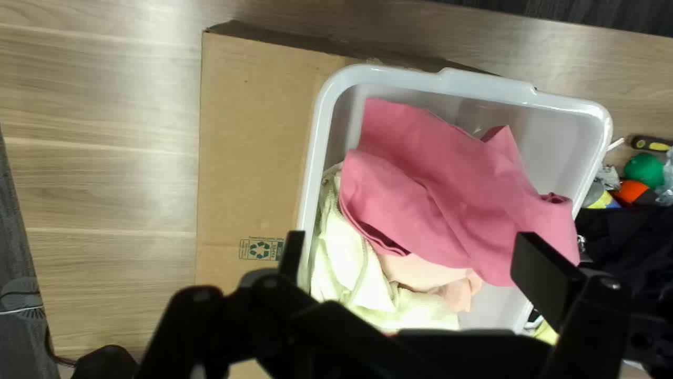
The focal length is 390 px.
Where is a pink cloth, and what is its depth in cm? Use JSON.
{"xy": [440, 199], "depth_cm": 34.3}
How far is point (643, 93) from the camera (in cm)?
73.8
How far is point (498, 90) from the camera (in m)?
0.310
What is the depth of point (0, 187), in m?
1.400
